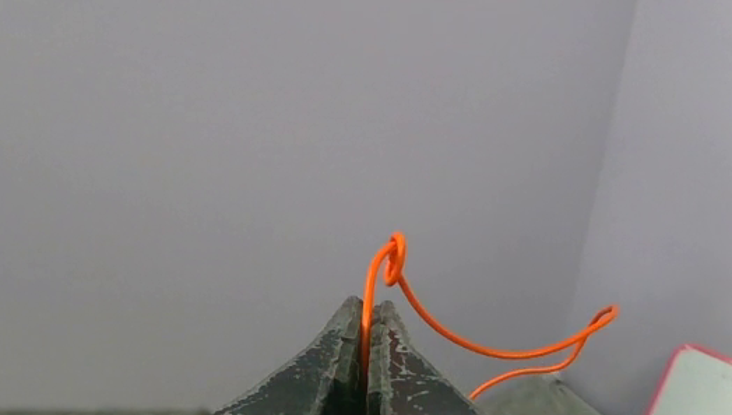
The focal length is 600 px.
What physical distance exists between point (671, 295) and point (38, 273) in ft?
2.761

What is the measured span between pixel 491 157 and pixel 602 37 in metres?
0.237

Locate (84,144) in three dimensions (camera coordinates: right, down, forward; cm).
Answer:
(-25.8, -5.7, 56.9)

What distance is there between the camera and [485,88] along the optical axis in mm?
780

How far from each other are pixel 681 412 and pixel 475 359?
0.326 metres

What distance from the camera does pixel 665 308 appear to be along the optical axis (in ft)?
2.974

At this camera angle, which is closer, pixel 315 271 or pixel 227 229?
pixel 227 229

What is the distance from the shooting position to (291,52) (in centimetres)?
63.5

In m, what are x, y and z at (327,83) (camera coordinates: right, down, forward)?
(-0.041, -0.134, 0.667)

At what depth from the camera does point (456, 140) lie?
78.8 centimetres

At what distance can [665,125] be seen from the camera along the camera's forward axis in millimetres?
851

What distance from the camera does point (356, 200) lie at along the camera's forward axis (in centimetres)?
74.5

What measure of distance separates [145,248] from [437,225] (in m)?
0.382

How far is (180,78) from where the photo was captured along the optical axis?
59.0cm

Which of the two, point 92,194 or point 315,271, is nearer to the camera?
point 92,194

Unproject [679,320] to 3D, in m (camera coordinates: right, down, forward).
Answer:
(0.480, 0.172, 0.888)

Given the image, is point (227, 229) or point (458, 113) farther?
point (458, 113)

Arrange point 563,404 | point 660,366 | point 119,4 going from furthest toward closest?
point 563,404 → point 660,366 → point 119,4

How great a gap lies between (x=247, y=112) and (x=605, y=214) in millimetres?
624

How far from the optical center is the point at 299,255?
73.1cm

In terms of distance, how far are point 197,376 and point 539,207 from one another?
55.2 centimetres

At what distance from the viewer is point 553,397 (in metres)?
1.047

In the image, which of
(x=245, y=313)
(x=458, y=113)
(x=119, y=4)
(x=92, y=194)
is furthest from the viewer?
(x=458, y=113)
